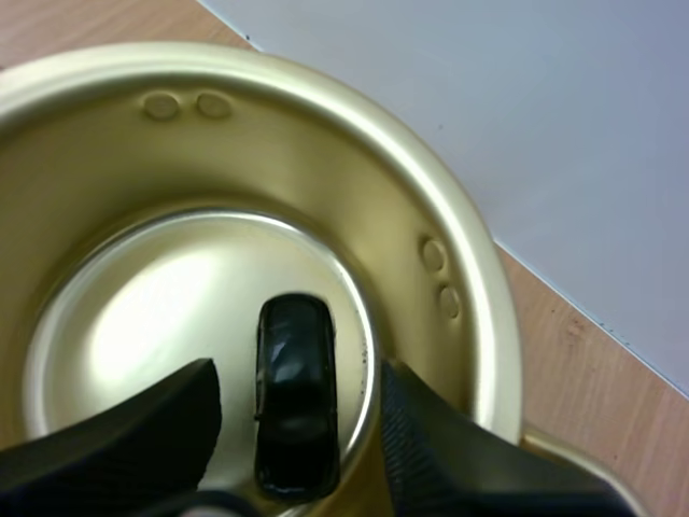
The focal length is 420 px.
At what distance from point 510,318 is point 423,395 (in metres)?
0.03

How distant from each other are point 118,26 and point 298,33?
8.5cm

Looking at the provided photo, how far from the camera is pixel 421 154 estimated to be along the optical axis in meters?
0.11

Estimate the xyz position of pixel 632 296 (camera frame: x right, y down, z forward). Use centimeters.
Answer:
(13.6, 1.6, 19.7)

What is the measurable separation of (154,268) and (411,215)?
98 mm

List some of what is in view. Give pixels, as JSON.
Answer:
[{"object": "small glossy black toy car", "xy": [293, 392]}]

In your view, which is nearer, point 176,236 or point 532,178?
point 176,236

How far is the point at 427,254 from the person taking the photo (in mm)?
117

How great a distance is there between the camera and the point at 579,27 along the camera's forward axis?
25.0 centimetres

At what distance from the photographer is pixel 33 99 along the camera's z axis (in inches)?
3.99

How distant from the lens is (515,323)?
0.10 metres

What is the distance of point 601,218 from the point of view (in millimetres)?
208

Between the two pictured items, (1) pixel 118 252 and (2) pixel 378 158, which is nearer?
(2) pixel 378 158

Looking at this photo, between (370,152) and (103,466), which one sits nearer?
(103,466)

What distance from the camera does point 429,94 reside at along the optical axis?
0.702 ft

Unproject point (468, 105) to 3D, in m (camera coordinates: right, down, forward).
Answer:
(0.063, -0.082, 0.216)

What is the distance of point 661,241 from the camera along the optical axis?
0.21 m

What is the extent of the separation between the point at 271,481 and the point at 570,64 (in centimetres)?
26.2
